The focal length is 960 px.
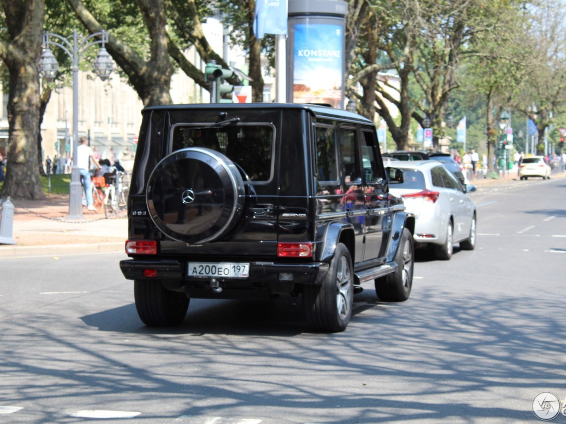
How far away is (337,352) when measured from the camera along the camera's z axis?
25.6 ft

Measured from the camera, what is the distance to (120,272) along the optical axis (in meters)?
13.9

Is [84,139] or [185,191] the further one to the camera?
[84,139]

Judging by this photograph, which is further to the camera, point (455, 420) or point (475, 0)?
point (475, 0)

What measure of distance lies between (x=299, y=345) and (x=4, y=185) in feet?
79.5

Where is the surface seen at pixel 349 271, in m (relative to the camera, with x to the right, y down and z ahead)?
(0.62, 0.56, 9.04)

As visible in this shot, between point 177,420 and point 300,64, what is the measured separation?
19.3 meters

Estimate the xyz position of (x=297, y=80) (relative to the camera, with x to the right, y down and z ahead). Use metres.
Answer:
(0.36, -3.29, 24.16)

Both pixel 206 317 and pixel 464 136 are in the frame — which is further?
pixel 464 136

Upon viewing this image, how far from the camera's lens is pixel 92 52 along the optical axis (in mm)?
50820

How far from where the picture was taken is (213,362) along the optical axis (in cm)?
741

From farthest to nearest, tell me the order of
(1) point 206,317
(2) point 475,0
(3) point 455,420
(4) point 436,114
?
(4) point 436,114 → (2) point 475,0 → (1) point 206,317 → (3) point 455,420

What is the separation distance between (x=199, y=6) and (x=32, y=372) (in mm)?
31743

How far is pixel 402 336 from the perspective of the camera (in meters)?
8.60

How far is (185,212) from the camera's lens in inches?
326

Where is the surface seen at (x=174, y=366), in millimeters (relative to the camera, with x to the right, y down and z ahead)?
(-811, 1158, 7245)

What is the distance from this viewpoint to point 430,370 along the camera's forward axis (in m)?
7.09

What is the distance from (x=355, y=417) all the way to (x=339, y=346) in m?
2.42

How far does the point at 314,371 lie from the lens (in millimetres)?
7038

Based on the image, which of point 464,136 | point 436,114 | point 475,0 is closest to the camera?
point 475,0

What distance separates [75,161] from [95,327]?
15.6 meters

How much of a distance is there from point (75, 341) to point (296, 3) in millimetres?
17015

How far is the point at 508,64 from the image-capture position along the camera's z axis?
1630 inches
